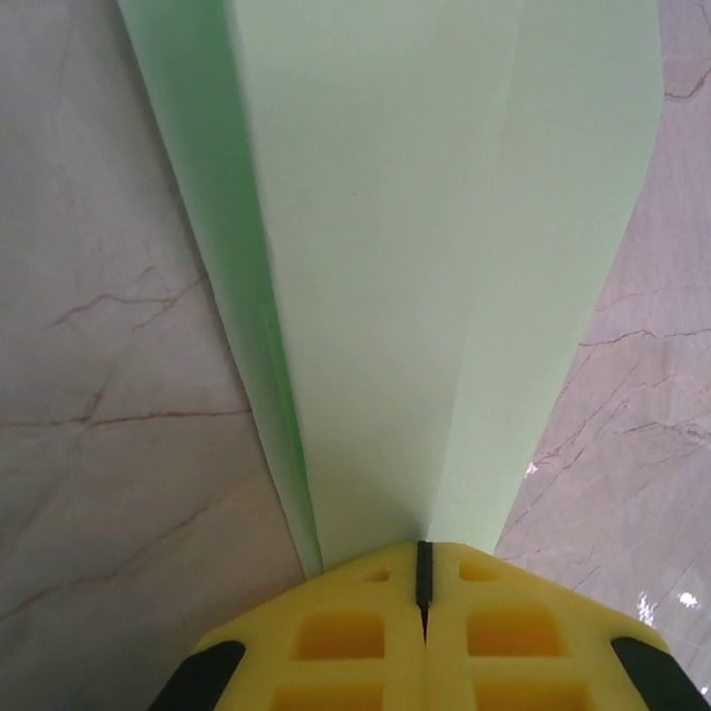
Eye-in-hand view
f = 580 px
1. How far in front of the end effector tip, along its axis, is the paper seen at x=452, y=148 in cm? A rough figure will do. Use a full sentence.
Ignoring sideways offset, the paper seen at x=452, y=148 is ahead of the fingertips along the gripper's pointing direction by 2 cm.
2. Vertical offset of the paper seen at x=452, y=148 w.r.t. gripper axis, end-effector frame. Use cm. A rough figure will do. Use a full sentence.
In the wrist view, the vertical jog that puts the tool tip in line with the paper seen at x=452, y=148 is 6 cm up.
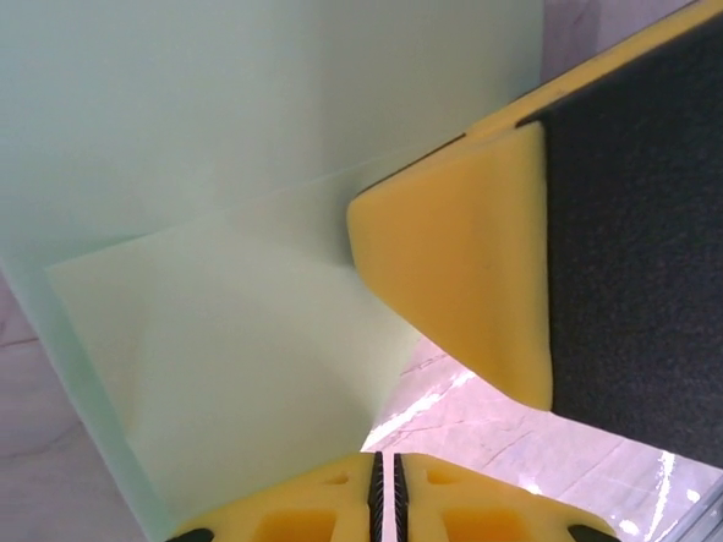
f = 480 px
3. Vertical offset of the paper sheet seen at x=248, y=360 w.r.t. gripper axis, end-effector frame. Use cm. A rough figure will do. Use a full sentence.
In the wrist view, the vertical jog that puts the tool tip in line with the paper sheet seen at x=248, y=360 is 3 cm up.
